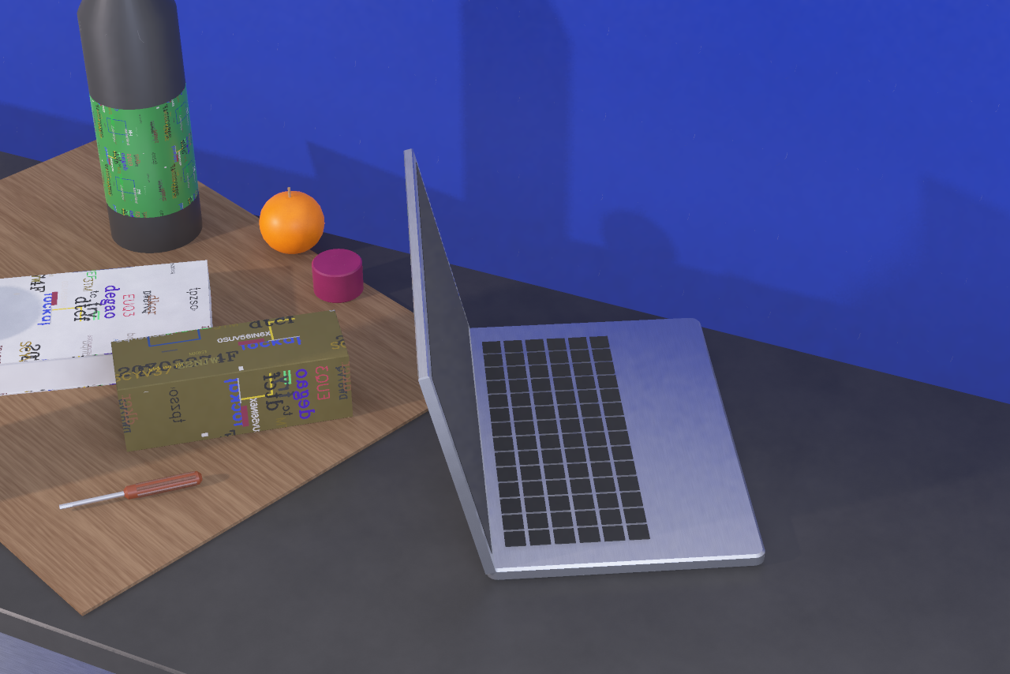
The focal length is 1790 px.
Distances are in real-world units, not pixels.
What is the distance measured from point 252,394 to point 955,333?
77.9 cm

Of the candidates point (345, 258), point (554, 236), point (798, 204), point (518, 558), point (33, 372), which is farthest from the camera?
point (554, 236)

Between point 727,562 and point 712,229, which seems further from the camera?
point 712,229

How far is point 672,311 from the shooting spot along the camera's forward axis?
78.14 inches

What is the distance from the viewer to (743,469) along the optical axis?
4.756ft

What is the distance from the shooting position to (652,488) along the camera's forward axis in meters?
1.412

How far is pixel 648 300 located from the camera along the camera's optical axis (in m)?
1.991

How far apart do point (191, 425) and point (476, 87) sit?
0.621 meters

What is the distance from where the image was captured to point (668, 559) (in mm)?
1347

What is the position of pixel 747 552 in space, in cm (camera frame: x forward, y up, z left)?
(135.3, -16.3, -18.4)

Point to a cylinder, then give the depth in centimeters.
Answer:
(338, 275), 161.6 centimeters

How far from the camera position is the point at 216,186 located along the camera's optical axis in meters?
2.169

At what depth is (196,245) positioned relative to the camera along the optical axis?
5.617 feet

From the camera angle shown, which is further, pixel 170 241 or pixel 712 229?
pixel 712 229

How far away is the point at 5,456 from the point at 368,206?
0.719 meters

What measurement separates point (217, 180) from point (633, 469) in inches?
35.85

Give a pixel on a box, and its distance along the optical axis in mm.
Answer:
(232,380), 1447 mm

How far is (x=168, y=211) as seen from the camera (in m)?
1.681

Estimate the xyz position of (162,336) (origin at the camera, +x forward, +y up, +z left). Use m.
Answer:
(1.483, 0.000, 0.284)
